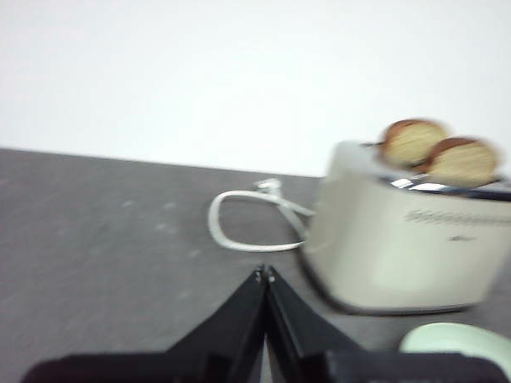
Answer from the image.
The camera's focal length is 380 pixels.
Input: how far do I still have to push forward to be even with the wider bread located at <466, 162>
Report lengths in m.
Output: Around 0.301 m
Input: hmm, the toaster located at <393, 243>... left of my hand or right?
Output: Right
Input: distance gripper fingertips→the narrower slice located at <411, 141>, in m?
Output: Around 0.418 m
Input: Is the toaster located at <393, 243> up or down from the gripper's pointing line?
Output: Down
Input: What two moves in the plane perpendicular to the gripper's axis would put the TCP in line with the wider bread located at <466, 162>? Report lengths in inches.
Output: 8.9 in right, 1.4 in down
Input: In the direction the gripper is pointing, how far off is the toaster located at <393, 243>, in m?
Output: Around 0.258 m
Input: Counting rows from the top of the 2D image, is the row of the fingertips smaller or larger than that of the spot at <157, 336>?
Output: Smaller
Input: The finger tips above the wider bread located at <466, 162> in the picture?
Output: No
